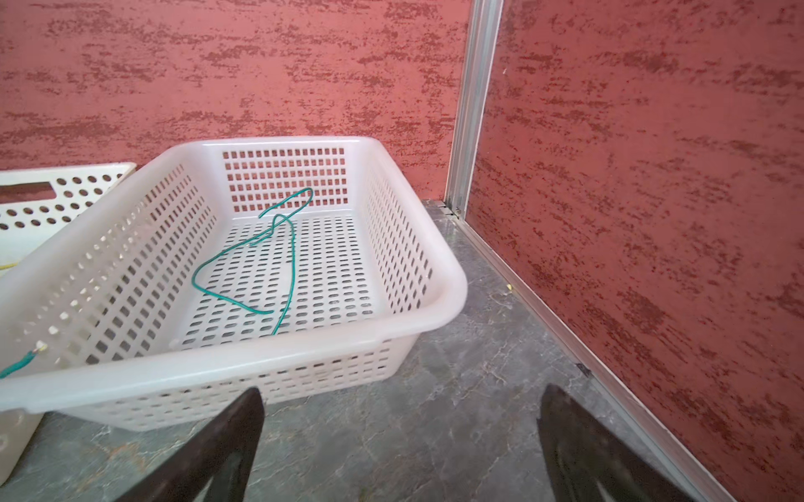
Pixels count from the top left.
Measured left/right from the fingertips, the white basket located at (99, 295) sits 21 centimetres to the left.
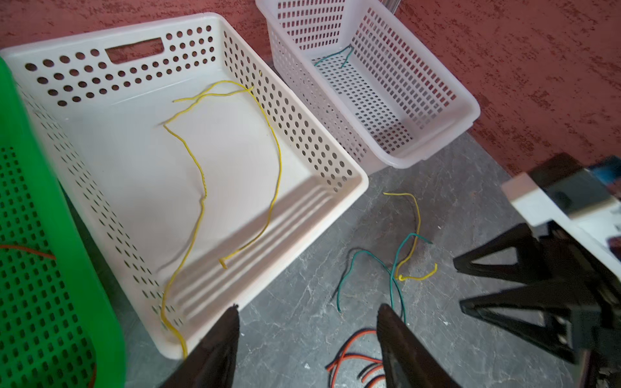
Measured left/right from the fingertips, the white basket located at (104, 139) sits 27 centimetres to the left.
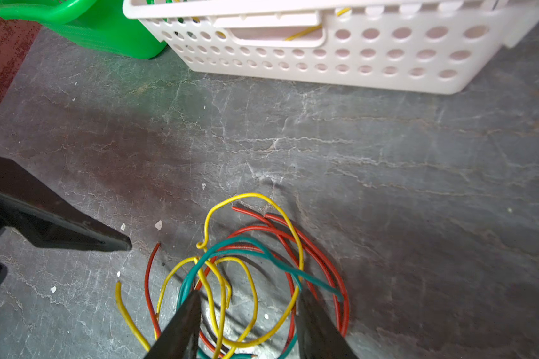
Measured left/right from the fingertips, the white slotted plastic basket located at (416, 42) sits 9 centimetres to the right.
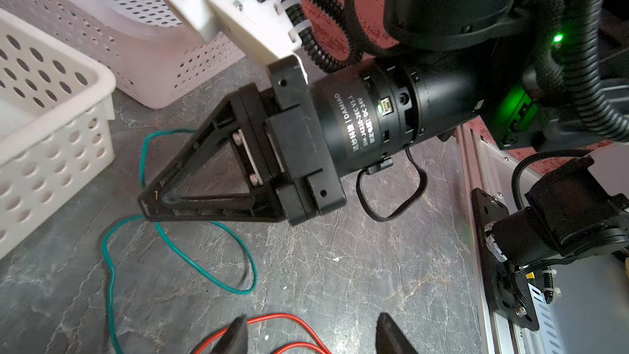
Measured left/right from the fingertips, the white basket located at (36, 90) sits 21 centimetres to the left.
